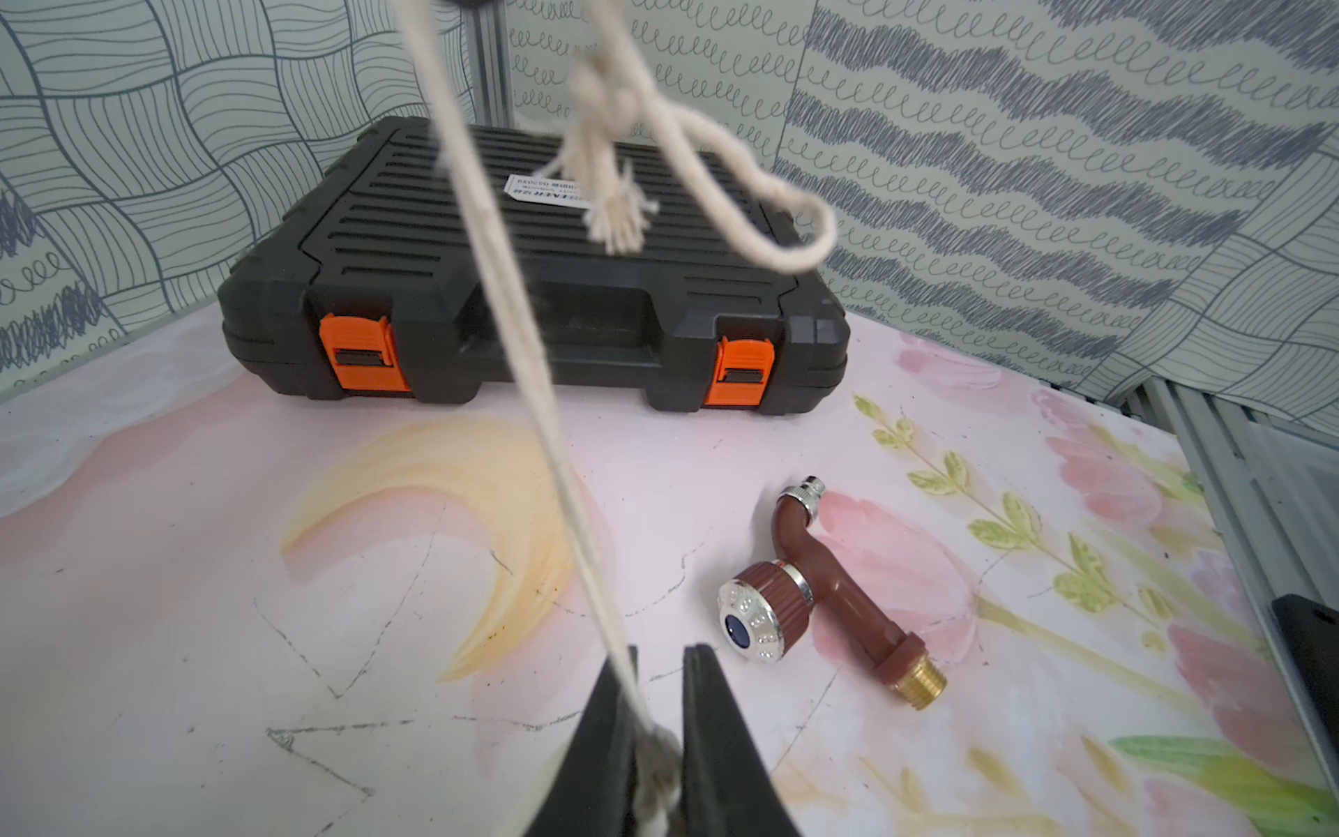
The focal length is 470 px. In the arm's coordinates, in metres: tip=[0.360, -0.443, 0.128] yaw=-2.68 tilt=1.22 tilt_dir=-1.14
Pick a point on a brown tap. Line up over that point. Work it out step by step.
Brown tap: at (816, 594)
Where the gripper would land: (630, 774)
Error right in the image ≈ 0.091 m
Error up in the image ≈ 0.069 m
Image right, in the arm's axes = (cos(yaw), sin(yaw)) = (cos(-2.68), sin(-2.68)) = (-0.895, -0.445)
Image up, in the arm's axes = (-sin(yaw), cos(yaw)) = (0.445, -0.895)
Move = error right × image right + error up × image up = 0.091 × (-0.895, -0.445) + 0.069 × (0.445, -0.895) = (-0.051, -0.102) m
Goal = tip + move = (0.360, -0.443) + (-0.051, -0.102) = (0.309, -0.545) m
Distance to move = √((-0.051)² + (-0.102)²) = 0.114 m
Lined up to begin with (within 0.02 m)? 0.114 ≥ 0.02, so no
